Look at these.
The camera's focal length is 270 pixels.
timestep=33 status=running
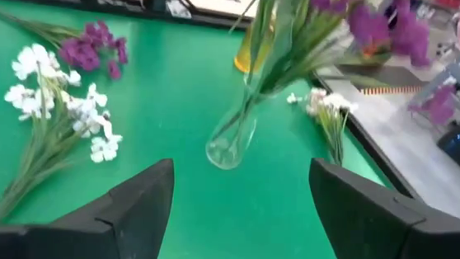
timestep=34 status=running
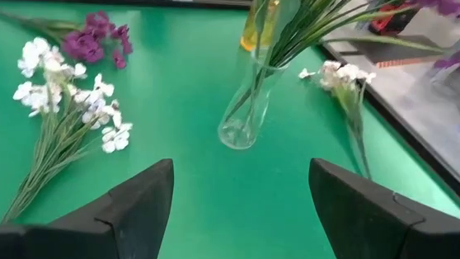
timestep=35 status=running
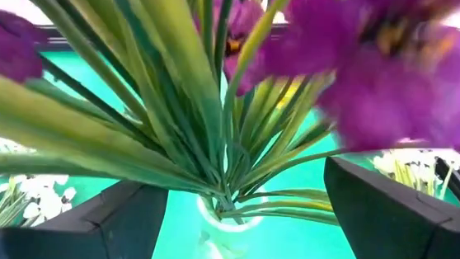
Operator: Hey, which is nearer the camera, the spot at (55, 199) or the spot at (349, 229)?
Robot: The spot at (349, 229).
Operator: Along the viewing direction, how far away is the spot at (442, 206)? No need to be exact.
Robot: Roughly 3 in.
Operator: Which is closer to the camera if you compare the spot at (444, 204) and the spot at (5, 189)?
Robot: The spot at (444, 204).
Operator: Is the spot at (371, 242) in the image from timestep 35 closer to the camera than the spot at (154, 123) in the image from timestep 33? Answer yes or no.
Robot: Yes.
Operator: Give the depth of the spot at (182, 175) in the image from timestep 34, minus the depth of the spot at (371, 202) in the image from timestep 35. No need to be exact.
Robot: 11 in.
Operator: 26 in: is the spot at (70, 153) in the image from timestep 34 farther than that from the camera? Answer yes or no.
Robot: No.
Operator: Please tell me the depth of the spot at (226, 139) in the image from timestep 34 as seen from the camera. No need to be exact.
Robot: Roughly 16 in.
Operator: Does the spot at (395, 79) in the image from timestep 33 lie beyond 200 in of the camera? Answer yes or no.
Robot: No.
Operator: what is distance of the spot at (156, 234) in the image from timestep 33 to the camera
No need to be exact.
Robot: Roughly 3 in.
